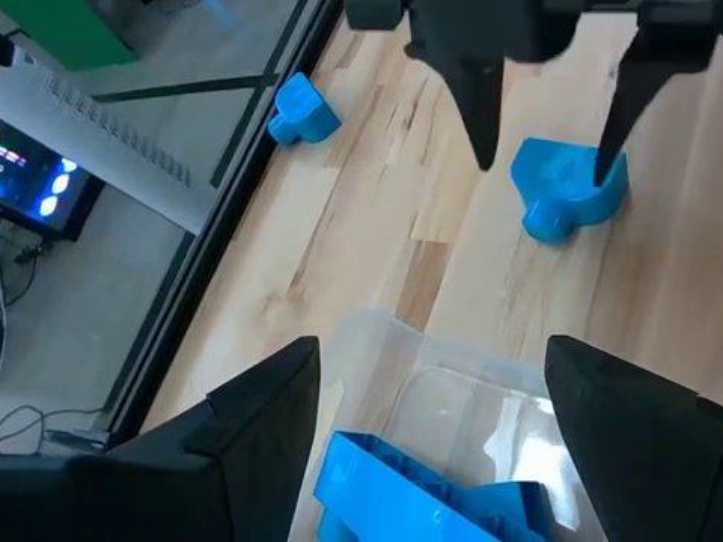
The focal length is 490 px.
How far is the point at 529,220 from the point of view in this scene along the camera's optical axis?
291 mm

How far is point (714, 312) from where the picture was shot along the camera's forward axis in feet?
0.80

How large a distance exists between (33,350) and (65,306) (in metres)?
0.23

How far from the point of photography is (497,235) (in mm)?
327

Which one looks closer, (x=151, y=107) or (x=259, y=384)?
(x=259, y=384)

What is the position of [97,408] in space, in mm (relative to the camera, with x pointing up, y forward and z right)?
(-511, 1843, -976)

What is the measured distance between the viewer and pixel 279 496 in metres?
0.08

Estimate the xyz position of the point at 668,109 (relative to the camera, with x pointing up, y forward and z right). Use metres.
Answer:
(0.104, 0.302, 0.197)

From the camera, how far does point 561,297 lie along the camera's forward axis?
288mm

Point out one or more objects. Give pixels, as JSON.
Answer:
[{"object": "clear tray", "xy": [473, 383]}, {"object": "blue block", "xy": [413, 482]}]

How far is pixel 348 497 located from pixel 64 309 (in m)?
2.41

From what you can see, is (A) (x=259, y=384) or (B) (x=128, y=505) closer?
(B) (x=128, y=505)

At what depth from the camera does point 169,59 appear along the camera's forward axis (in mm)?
2730

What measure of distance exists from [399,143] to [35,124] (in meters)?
1.10

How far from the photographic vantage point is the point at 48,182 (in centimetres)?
241.1

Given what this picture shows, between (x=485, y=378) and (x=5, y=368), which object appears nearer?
(x=485, y=378)

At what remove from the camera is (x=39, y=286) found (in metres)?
2.45

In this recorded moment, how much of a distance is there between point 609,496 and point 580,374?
2.1cm
